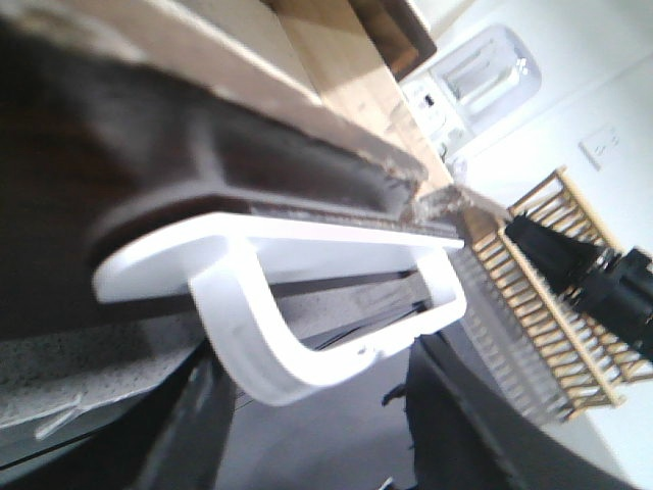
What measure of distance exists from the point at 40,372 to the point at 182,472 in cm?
18.4

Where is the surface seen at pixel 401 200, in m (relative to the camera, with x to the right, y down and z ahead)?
(0.020, -0.006, 0.134)

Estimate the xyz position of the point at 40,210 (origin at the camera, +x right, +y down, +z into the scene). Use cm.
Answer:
(-3.4, -0.2, 6.1)

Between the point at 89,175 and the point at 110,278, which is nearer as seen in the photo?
the point at 89,175

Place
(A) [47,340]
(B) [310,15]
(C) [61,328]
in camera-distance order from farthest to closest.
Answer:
(B) [310,15]
(A) [47,340]
(C) [61,328]

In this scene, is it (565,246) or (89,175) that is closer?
(89,175)

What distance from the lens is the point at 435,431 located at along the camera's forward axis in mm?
98

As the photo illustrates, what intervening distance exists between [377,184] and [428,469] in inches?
2.35

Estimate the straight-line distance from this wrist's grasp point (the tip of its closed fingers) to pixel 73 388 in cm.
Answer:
16.7

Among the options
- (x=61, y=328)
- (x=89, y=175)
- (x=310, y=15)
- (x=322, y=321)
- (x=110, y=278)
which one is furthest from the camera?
(x=322, y=321)

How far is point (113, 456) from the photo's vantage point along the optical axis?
66 mm

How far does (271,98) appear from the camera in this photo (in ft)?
0.219

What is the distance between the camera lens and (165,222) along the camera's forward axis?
78 mm

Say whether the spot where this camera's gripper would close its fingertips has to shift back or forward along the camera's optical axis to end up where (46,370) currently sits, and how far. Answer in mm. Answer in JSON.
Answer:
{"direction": "forward", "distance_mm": 109}

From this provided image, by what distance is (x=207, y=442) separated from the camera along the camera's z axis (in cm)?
8.9

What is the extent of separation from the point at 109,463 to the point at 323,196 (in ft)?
0.194

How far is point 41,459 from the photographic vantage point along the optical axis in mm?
242

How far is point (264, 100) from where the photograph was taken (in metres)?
0.065

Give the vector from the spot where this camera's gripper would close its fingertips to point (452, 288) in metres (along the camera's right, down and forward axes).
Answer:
(0.050, -0.008, 0.085)

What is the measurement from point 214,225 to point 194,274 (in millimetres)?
17

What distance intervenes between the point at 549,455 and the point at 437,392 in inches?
1.12

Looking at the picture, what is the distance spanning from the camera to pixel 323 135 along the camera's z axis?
0.079m

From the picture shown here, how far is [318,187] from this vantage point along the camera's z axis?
96 millimetres

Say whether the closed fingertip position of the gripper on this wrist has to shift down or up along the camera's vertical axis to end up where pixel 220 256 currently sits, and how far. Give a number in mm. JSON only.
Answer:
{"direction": "up", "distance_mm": 27}

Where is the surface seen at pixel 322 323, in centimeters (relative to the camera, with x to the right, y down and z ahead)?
(-0.4, 9.5, 48.5)

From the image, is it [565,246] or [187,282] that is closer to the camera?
[187,282]
